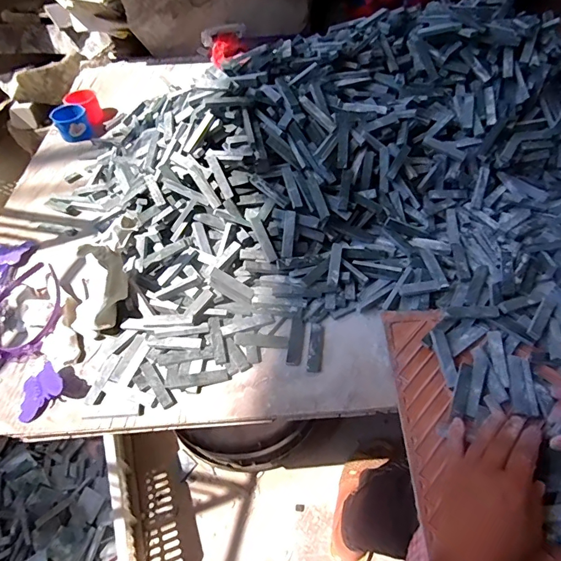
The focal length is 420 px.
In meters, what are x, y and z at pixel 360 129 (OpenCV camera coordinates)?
(0.113, -0.213, 0.595)

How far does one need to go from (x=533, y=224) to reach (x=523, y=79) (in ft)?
0.75

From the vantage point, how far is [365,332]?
1.692ft

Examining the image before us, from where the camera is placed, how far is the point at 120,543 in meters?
0.70

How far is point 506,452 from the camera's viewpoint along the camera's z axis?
37.3 cm

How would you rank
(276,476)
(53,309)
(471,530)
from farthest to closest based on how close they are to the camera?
1. (276,476)
2. (53,309)
3. (471,530)

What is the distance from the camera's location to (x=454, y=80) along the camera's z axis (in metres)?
0.64

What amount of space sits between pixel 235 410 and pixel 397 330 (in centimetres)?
21.1

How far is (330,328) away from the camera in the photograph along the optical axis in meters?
0.52

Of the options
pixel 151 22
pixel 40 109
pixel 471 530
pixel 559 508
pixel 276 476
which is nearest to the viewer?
pixel 471 530

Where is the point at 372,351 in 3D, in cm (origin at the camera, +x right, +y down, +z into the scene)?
(11.0, 8.5, 50.0)

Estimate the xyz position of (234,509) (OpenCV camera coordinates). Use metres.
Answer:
(-0.093, 0.463, 0.849)

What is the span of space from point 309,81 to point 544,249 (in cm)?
39.9

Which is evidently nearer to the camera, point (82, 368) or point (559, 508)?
point (559, 508)

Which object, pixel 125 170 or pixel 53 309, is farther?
pixel 125 170

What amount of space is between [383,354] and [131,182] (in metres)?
0.46

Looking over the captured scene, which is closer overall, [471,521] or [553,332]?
[471,521]

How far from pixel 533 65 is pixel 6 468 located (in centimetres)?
118.0

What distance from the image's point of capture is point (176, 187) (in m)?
0.57

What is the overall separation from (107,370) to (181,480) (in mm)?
508

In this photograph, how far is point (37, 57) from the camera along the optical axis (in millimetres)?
1202

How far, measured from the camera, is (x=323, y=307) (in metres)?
0.53

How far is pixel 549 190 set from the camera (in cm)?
62.0
